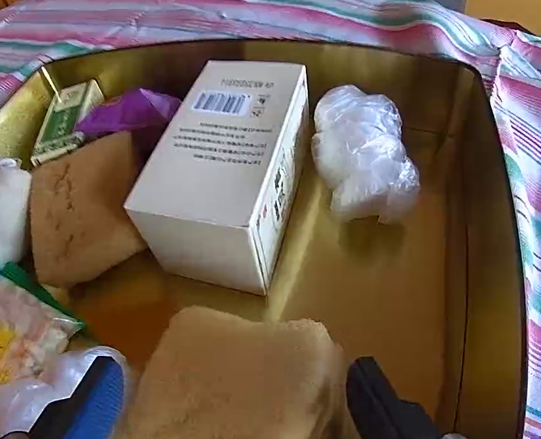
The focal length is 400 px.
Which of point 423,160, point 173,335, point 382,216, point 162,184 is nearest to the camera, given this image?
point 173,335

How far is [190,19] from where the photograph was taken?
1.124 ft

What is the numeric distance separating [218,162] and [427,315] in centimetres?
10.5

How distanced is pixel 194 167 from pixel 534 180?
0.195 meters

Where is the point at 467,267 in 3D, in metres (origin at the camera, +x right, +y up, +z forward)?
(0.088, -0.020, 0.164)

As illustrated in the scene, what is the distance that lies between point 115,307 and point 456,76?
20.1 centimetres

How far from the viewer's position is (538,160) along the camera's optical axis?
0.210 metres

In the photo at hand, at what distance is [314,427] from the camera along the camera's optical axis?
0.106 metres

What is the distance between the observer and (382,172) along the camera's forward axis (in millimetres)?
160

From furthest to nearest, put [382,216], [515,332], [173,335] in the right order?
[382,216], [173,335], [515,332]

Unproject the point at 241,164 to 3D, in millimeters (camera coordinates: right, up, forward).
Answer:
(-11, 20, 148)

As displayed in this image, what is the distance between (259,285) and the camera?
16.3 cm

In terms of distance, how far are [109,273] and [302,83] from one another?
129 millimetres

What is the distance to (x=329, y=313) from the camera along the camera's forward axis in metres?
0.162

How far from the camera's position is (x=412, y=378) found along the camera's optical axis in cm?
14.1

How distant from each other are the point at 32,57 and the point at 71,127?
0.244 meters

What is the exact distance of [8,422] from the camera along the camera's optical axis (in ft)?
0.332

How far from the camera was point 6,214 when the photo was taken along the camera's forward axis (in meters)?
0.173

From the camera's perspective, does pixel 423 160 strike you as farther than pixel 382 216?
Yes

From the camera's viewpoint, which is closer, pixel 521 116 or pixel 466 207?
pixel 466 207

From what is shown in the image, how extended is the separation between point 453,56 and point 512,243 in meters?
0.177

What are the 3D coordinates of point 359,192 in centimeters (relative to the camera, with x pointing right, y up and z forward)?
(3.7, 1.1, 16.3)

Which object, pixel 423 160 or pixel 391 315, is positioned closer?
pixel 391 315
